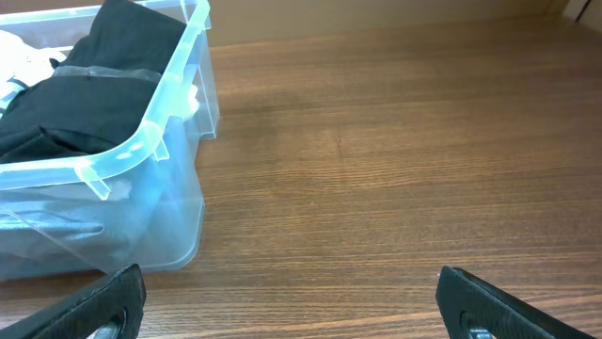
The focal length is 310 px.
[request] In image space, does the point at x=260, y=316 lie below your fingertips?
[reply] yes
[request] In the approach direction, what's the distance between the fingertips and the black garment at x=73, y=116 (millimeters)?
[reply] 134
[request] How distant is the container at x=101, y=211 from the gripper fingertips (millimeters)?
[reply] 155
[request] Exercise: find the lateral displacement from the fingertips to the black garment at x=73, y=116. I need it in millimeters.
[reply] left 157
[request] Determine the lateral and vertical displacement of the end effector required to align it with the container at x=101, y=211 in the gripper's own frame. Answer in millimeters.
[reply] left 123 / down 32
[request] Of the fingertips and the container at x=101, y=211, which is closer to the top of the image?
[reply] the container at x=101, y=211
